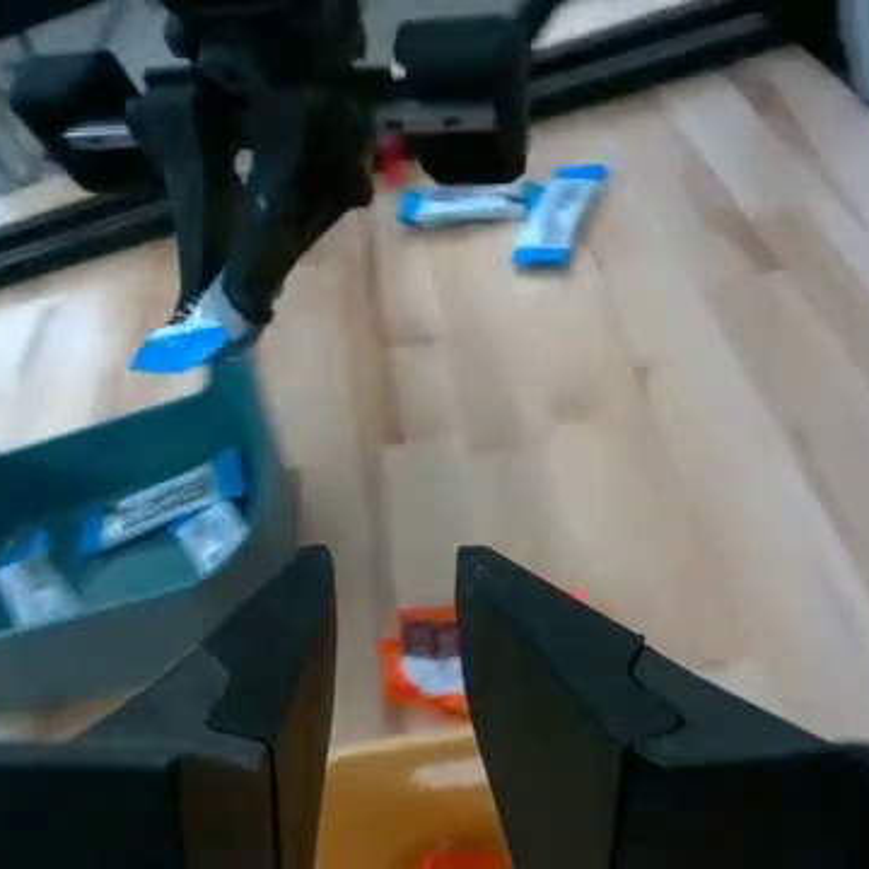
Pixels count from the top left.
> In this wrist-cam shot, should you move up or down to point straight at the yellow basket at [406, 788]?
down
> left or right of the jaws: the yellow basket at [406, 788]
right
> I need the approach-axis distance from the fingertips to the yellow basket at [406, 788]. Answer in inches. A rough figure will do.
3
